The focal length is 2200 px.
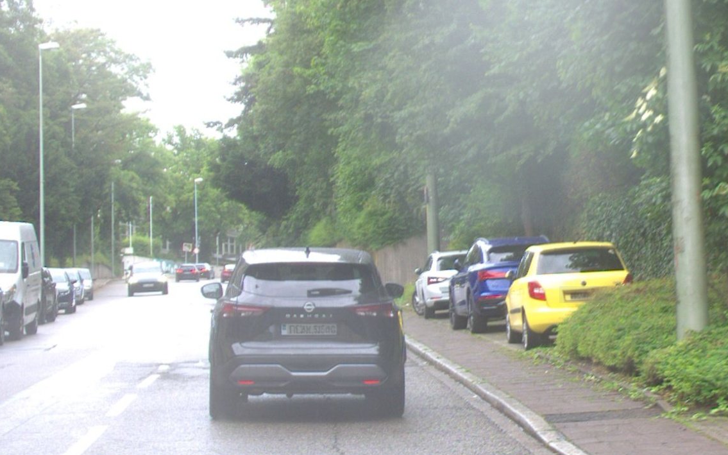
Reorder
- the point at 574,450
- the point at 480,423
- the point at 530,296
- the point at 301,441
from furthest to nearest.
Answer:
the point at 530,296, the point at 480,423, the point at 301,441, the point at 574,450

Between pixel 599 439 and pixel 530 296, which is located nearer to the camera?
pixel 599 439

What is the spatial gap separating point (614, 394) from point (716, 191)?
8.11 feet

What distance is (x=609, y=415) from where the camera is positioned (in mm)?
20002

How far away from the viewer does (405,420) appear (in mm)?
19616

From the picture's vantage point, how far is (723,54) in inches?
827

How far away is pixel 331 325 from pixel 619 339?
5.23 m

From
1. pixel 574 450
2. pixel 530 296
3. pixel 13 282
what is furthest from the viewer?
pixel 13 282

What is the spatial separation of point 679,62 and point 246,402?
5539 mm

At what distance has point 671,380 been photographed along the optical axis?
20589 mm

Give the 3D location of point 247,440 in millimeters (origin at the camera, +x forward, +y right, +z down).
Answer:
(18892, -994, 1816)

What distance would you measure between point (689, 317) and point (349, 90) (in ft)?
173

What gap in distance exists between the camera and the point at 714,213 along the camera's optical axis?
20.9 m

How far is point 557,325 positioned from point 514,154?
19.4 meters

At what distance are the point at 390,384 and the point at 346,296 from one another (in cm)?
86

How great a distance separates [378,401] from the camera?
19.9m

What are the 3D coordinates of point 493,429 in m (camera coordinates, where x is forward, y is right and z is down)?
(19.86, 1.17, 1.81)

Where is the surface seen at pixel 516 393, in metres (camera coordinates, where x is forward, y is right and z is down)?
(23.32, 1.62, 1.75)

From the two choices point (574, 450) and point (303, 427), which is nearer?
point (574, 450)

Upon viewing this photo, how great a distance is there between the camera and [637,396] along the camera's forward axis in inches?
845

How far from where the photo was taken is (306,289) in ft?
64.1

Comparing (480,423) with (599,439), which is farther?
(480,423)

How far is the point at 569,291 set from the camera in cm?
3055
